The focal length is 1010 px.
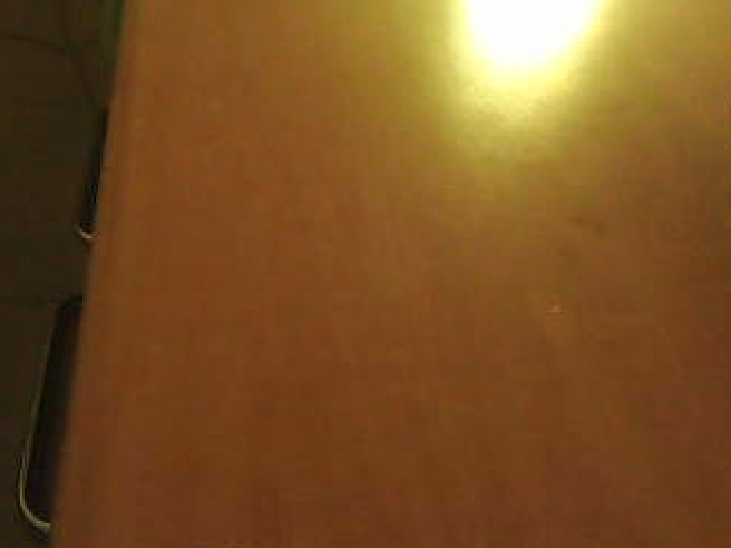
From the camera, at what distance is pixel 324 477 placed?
286 mm

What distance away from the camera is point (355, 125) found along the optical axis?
1.471 ft

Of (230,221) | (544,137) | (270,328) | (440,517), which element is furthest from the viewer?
(544,137)

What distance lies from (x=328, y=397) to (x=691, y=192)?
20.4cm

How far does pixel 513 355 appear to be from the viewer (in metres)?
0.336

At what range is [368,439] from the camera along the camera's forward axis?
0.979ft

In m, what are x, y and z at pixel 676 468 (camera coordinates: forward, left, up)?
(0.304, -0.090, -0.056)

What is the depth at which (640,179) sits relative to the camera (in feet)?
1.437

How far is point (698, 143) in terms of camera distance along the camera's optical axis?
1.537 feet

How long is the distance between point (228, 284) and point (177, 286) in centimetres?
1.8

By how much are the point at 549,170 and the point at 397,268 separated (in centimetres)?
10.5

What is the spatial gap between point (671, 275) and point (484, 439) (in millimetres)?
121

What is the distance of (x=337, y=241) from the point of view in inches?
14.82

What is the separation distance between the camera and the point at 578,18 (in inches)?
22.66

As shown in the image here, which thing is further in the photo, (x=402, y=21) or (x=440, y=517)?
(x=402, y=21)

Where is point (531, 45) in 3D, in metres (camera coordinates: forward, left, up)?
(0.540, -0.089, 0.123)

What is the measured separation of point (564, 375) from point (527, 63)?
238mm

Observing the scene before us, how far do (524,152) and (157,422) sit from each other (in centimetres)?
22.2

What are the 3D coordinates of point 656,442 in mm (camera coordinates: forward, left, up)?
(312, -86, -49)

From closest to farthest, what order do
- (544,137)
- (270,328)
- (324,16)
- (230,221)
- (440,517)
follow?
(440,517), (270,328), (230,221), (544,137), (324,16)

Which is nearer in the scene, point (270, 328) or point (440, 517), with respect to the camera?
point (440, 517)

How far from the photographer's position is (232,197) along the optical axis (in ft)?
1.288

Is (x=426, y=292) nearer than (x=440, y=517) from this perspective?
No
